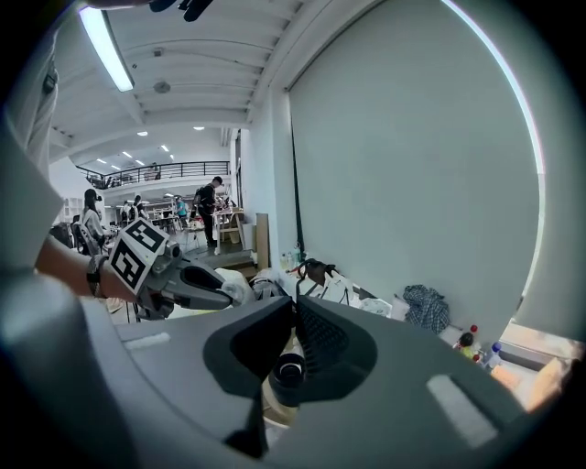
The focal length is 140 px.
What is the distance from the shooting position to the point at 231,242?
328.3cm

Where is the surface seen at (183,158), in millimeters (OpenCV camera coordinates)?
(-5051, -3280, 4995)

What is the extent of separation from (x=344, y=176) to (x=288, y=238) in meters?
0.951

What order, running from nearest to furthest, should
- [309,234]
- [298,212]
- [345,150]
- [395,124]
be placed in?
1. [395,124]
2. [345,150]
3. [309,234]
4. [298,212]

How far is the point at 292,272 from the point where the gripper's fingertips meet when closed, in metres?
1.362

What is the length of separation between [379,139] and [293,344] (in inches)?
45.24

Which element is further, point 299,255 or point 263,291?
point 299,255

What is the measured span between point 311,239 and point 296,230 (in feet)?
1.001

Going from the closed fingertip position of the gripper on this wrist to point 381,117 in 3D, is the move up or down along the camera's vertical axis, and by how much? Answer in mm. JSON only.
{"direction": "up", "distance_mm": 671}

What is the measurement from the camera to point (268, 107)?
1.391 meters

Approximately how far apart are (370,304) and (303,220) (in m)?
1.019

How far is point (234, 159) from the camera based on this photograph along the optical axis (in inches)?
212.23

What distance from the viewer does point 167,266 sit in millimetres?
158

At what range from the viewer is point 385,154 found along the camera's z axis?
0.603 m

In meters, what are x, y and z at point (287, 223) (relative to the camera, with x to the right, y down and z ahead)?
(-0.057, -0.068, 1.588)

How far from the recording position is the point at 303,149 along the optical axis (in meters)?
1.301

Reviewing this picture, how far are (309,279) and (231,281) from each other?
1165 millimetres

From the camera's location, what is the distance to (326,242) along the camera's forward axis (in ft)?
3.863

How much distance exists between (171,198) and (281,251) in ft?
22.626

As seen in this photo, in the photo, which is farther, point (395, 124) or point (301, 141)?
point (301, 141)

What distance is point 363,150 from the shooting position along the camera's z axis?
2.360ft

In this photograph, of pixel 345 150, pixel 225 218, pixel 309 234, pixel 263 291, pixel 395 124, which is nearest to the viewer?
pixel 395 124

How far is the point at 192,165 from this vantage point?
5.336 metres

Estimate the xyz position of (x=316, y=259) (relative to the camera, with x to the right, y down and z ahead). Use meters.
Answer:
(0.235, 0.299, 1.353)

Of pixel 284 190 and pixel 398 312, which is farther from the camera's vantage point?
pixel 284 190

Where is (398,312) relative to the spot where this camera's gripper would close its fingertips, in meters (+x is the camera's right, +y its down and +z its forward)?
(0.522, 0.351, 0.409)

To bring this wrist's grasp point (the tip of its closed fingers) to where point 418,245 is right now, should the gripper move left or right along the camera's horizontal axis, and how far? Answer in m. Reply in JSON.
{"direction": "right", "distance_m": 0.605}
